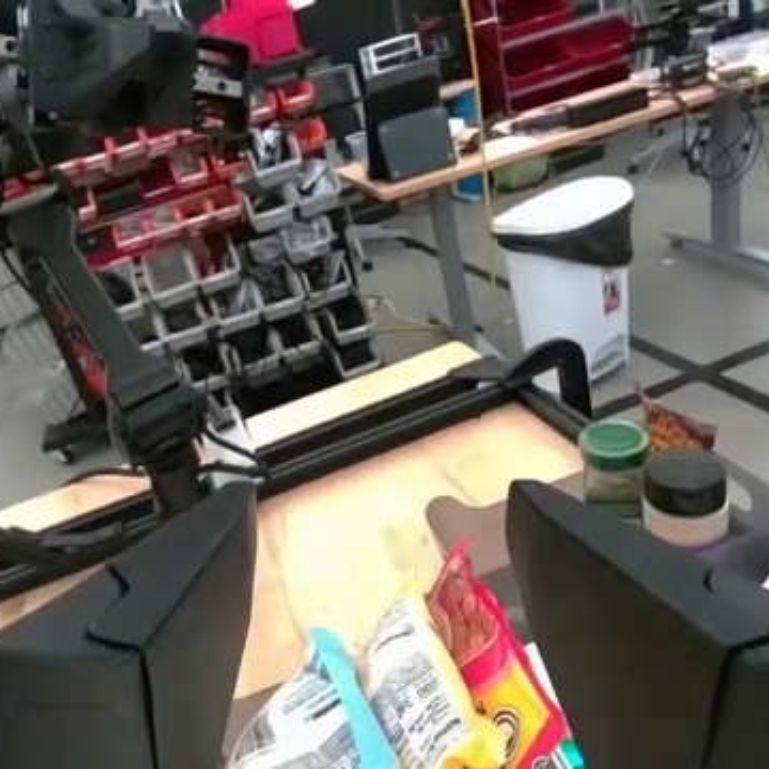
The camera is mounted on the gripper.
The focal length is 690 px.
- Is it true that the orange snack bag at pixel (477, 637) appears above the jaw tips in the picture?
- no
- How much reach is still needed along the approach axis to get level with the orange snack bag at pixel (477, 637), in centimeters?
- 18.5 centimeters
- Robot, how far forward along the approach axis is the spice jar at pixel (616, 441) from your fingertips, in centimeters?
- 31.8 centimeters
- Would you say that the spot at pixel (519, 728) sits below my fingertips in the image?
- yes
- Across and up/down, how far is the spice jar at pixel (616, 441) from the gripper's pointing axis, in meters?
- right by 0.188 meters, down by 0.136 meters
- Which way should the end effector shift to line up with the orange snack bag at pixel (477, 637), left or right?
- right
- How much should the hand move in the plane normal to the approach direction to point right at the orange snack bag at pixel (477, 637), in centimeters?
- right by 7.2 centimeters, down by 18.3 centimeters
